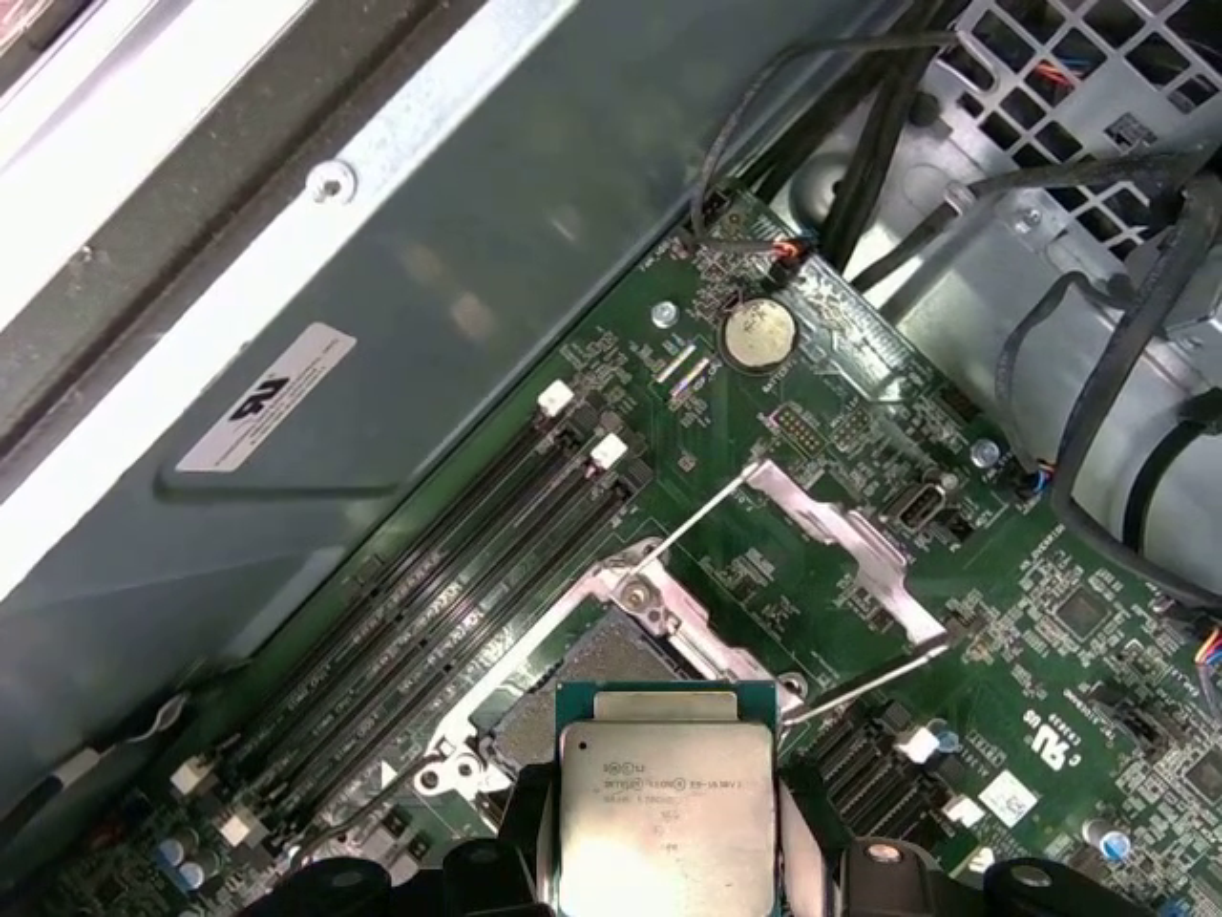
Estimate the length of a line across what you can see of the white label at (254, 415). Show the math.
Real size ~ 3.0 cm
Edge pixels: (203, 470), (335, 330)
Size in pixels = sqrt((335 - 203)**2 + (470 - 330)**2) = 192 px
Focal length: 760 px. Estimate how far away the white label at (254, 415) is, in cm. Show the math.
Depth = focal length * real size / size in pixels = 760 * 3.0 / 192 = 11.9 cm
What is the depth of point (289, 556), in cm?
18.7
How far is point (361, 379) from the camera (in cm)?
13.6
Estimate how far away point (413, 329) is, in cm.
13.7
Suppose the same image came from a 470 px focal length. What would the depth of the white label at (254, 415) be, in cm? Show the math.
Depth = focal length * real size / size in pixels = 470 * 3.0 / 192 = 7.3 cm
